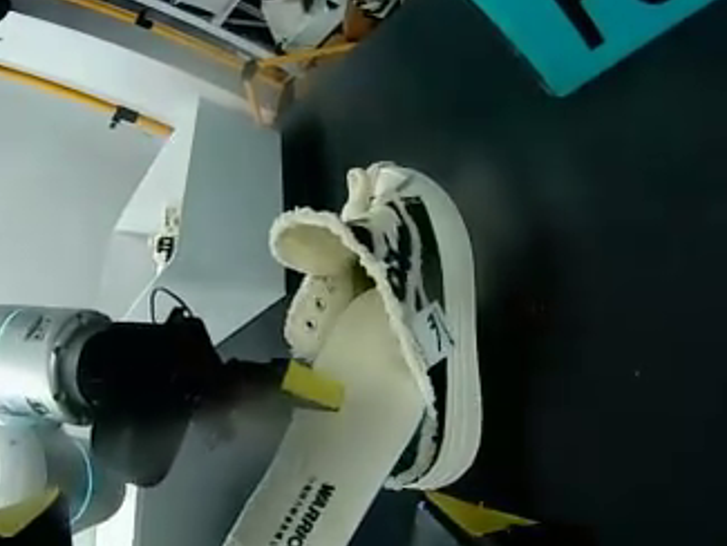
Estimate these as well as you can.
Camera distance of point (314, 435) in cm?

about 27.6 cm

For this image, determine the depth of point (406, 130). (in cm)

about 46.9 cm

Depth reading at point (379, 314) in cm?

about 33.3 cm

